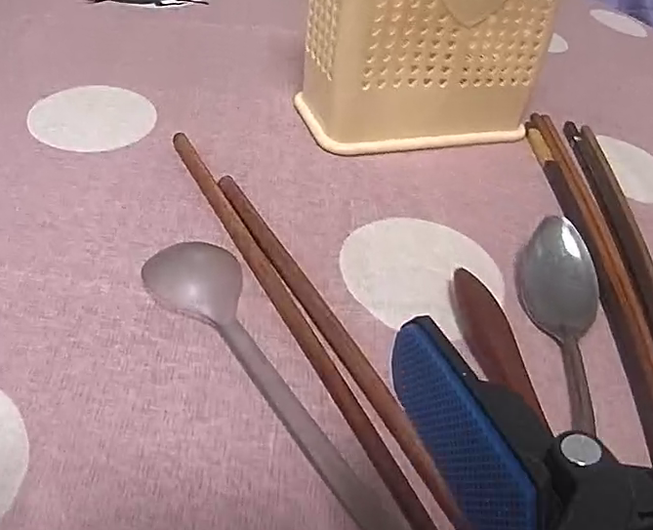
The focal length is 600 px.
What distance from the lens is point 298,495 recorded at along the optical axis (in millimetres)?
170

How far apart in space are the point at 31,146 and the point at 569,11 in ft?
1.812

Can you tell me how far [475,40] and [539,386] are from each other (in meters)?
0.170

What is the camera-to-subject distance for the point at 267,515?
164mm

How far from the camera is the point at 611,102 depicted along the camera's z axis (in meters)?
0.408

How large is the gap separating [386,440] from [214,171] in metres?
0.153

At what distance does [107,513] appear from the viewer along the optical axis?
0.153m

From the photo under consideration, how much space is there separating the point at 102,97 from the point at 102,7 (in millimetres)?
154

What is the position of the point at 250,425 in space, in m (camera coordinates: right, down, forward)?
(-0.022, 0.051, 0.185)

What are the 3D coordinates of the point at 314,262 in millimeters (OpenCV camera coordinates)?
(-5, -1, 243)

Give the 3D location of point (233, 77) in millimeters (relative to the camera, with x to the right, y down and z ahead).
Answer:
(-54, -113, 348)

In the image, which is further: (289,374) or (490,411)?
(289,374)

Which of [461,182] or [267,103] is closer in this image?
[461,182]

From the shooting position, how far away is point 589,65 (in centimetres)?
45.4

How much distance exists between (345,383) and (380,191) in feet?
0.367

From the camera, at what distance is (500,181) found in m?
0.307

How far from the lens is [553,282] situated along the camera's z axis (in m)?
0.235

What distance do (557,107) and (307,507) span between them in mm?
321

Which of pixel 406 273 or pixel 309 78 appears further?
pixel 309 78

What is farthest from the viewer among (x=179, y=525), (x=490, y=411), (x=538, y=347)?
(x=538, y=347)

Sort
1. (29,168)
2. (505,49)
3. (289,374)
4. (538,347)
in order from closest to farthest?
(289,374) < (538,347) < (29,168) < (505,49)

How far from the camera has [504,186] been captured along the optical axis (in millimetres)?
303

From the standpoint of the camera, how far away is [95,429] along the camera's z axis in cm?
17.1
